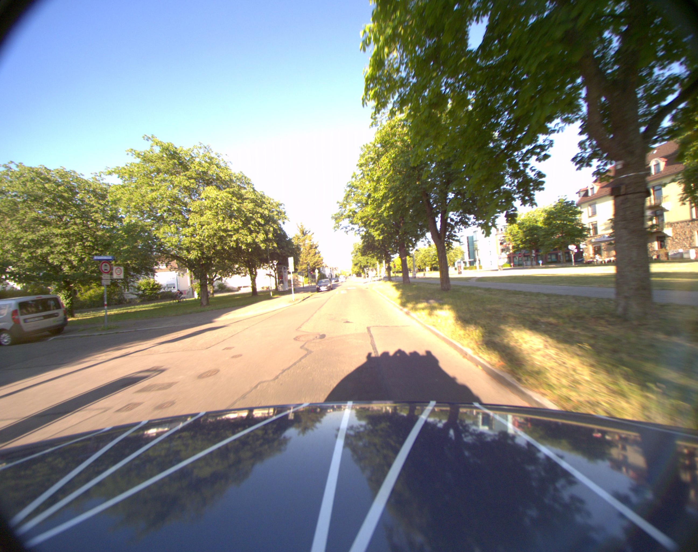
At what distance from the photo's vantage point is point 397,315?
984 centimetres

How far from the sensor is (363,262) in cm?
7044

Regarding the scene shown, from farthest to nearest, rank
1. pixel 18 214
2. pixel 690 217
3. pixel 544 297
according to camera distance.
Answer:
pixel 690 217 > pixel 18 214 > pixel 544 297

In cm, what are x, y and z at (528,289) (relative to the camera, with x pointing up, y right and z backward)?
(-51, 836, -1152)

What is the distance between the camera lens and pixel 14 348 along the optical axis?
9746 millimetres

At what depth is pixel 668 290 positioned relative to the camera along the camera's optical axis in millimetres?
8363

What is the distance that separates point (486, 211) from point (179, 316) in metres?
16.2

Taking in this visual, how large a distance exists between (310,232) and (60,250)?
55.7m

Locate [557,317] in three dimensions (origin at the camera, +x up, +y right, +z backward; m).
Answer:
(-0.99, 5.26, -6.23)

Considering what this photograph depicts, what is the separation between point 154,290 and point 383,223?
122 feet

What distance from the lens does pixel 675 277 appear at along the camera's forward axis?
40.1 ft

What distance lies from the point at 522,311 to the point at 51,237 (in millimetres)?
26776

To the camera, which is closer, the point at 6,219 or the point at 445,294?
the point at 445,294

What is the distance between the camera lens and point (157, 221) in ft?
51.6

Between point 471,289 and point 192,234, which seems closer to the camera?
point 471,289

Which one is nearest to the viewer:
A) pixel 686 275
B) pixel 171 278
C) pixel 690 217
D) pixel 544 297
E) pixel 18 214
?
pixel 544 297

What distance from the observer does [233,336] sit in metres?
7.80

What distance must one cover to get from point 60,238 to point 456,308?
2428cm

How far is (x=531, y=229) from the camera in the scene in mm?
40463

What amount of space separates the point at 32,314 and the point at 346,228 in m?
23.0

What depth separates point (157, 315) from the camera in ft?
50.0

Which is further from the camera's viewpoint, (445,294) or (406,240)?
(406,240)

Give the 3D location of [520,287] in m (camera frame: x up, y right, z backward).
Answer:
(-0.46, 8.75, -12.62)
